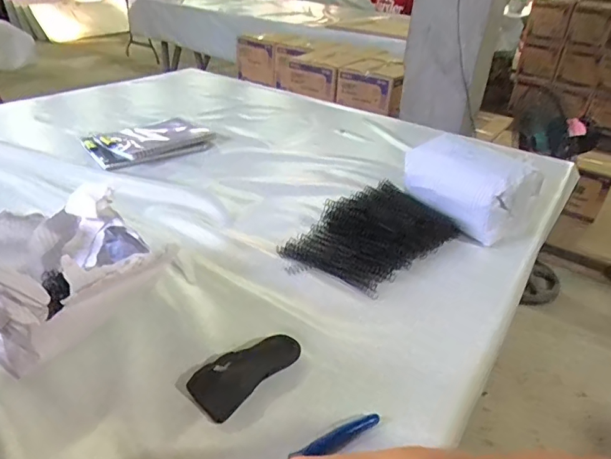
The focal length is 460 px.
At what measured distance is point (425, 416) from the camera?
17.64 inches

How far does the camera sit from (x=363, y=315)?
561 millimetres

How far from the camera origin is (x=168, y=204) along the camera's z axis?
2.503 feet

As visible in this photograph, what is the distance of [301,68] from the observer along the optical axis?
2033 millimetres

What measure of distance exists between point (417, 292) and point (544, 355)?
1.256 metres

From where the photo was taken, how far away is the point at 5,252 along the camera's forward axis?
48.1cm

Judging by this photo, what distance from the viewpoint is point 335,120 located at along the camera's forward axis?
3.681 ft

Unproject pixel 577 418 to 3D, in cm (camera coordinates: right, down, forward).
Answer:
(83.0, 57.7, 140.8)

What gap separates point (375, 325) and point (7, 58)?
2156mm

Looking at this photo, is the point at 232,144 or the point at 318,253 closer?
the point at 318,253

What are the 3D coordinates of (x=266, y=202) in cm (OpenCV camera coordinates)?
(-6.6, -4.6, 78.5)

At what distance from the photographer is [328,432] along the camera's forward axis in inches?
16.93

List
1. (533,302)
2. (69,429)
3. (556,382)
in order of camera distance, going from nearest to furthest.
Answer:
1. (69,429)
2. (556,382)
3. (533,302)

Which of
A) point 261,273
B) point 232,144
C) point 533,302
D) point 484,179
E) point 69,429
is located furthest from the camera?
point 533,302

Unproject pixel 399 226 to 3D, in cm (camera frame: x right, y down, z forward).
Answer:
(13.8, -0.5, 67.5)

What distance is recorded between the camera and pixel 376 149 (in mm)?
1009

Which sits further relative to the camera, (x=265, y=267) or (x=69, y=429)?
(x=265, y=267)

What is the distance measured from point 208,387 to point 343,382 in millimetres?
135

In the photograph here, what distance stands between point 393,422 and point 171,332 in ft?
0.861

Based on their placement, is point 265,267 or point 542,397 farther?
point 542,397

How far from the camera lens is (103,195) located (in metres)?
0.515

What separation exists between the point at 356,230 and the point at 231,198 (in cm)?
22.8

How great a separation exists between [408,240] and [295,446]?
34.7cm
